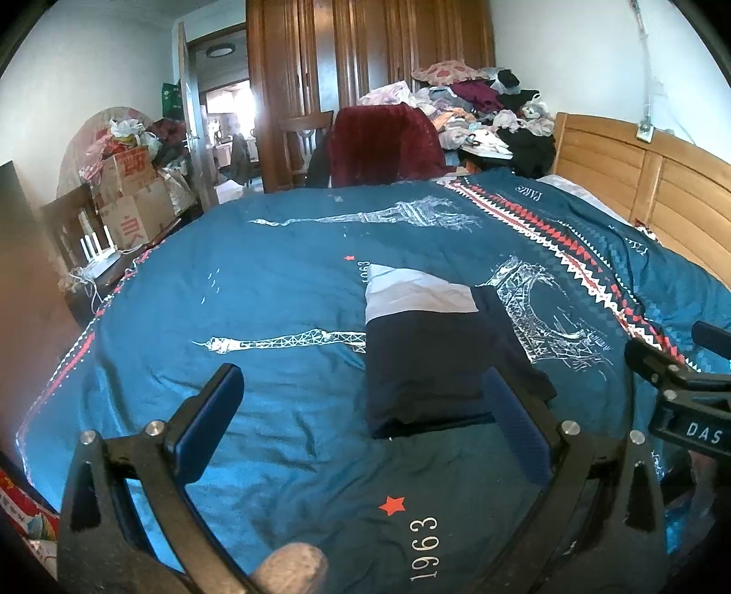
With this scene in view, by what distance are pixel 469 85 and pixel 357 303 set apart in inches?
68.77

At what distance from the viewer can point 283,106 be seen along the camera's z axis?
170.0cm

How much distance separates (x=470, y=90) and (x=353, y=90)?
844 mm

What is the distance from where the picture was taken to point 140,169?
1246 millimetres

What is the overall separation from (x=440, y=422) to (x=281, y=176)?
2.06 metres

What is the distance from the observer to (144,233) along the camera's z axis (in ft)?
4.16

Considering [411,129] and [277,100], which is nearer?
[411,129]

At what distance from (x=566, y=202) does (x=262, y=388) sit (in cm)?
115.6

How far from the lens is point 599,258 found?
1.898 ft

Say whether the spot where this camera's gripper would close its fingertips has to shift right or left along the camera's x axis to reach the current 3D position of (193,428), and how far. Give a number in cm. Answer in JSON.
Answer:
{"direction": "left", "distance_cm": 5.1}

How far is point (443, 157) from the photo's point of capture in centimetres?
149.5

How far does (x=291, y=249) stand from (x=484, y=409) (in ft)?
2.07

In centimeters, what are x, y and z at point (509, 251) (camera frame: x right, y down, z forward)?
(40.1, -10.6, 68.3)

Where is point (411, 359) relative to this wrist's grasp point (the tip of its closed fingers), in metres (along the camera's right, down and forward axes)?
(0.075, 0.068, 0.277)

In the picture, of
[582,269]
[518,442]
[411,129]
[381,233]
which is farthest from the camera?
[411,129]

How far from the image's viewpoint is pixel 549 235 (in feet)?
2.40

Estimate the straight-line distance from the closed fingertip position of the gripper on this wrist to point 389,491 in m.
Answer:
0.24

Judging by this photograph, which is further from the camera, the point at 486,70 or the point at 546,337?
the point at 486,70

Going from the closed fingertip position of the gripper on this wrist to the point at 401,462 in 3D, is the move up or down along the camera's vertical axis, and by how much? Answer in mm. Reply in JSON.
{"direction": "down", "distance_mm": 176}

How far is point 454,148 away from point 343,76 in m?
0.99

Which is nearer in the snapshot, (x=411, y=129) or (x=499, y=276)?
(x=499, y=276)

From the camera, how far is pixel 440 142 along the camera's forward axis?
1.50 m

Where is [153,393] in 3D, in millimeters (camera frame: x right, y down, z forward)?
(-352, 174, 356)

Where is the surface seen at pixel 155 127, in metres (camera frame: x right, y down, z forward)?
(-1.617, -1.285, 1.482)

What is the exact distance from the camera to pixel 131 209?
3.865 ft

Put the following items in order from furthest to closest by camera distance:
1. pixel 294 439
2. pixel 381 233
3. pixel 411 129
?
pixel 411 129 > pixel 381 233 > pixel 294 439

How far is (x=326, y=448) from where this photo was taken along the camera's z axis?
316mm
